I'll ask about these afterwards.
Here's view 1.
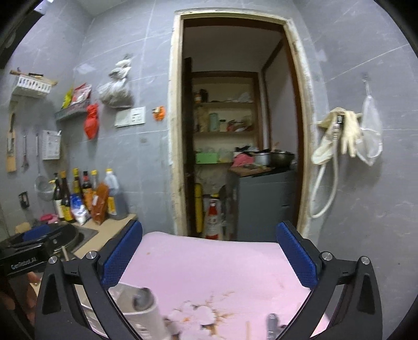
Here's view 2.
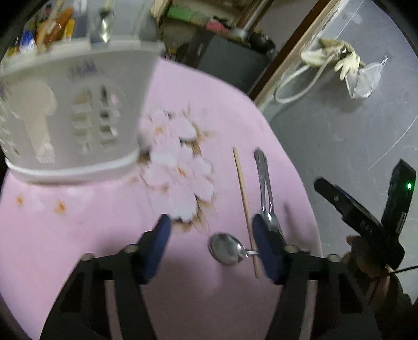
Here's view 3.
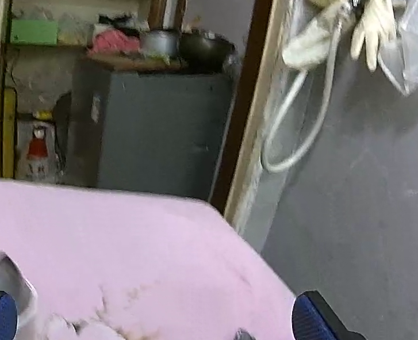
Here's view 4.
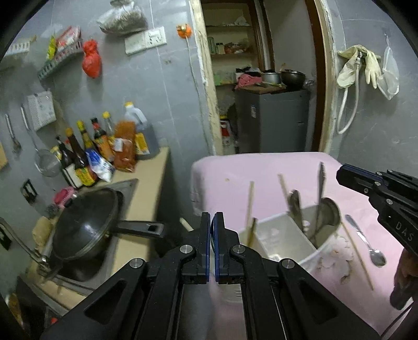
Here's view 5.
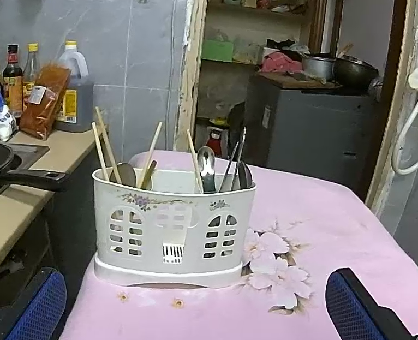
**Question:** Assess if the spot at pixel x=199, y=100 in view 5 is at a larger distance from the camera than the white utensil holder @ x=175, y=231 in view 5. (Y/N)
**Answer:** Y

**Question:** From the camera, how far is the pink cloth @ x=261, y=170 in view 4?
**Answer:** The range from the camera to the pink cloth @ x=261, y=170 in view 4 is 458 millimeters.

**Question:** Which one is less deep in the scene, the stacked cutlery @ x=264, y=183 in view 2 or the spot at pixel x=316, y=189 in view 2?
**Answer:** Of the stacked cutlery @ x=264, y=183 in view 2 and the spot at pixel x=316, y=189 in view 2, the one in front from the camera's view is the spot at pixel x=316, y=189 in view 2.

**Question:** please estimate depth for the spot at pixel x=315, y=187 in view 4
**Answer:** The estimated depth of the spot at pixel x=315, y=187 in view 4 from the camera is 373 millimeters.

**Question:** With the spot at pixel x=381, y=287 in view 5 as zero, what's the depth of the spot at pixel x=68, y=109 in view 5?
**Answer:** Subtracting the depth of the spot at pixel x=381, y=287 in view 5 from that of the spot at pixel x=68, y=109 in view 5 gives 436 millimeters.

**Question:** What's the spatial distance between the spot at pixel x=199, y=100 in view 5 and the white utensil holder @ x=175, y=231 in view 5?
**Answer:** The real-world distance between the spot at pixel x=199, y=100 in view 5 and the white utensil holder @ x=175, y=231 in view 5 is approximately 1891 millimeters.

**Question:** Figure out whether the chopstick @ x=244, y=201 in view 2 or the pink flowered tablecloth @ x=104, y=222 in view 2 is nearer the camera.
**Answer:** Measured from the camera, the closer of the pink flowered tablecloth @ x=104, y=222 in view 2 and the chopstick @ x=244, y=201 in view 2 is the pink flowered tablecloth.

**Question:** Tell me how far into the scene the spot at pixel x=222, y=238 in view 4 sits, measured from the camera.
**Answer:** The spot at pixel x=222, y=238 in view 4 lies at roughly 89 millimeters from the camera.

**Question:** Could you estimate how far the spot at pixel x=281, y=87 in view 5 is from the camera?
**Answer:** The spot at pixel x=281, y=87 in view 5 appears at a camera distance of 1319 millimeters.

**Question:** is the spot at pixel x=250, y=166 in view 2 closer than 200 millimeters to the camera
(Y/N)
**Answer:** N

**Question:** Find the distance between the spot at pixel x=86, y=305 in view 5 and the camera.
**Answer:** The z-distance from the camera to the spot at pixel x=86, y=305 in view 5 is 335 millimeters.

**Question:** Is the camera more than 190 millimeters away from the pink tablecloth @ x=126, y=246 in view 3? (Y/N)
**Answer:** Y

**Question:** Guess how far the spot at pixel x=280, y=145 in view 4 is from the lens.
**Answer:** From where the picture was taken, the spot at pixel x=280, y=145 in view 4 is about 1215 millimeters away.

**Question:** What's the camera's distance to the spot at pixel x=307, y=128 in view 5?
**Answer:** Looking through the camera, the spot at pixel x=307, y=128 in view 5 is about 1382 millimeters away.

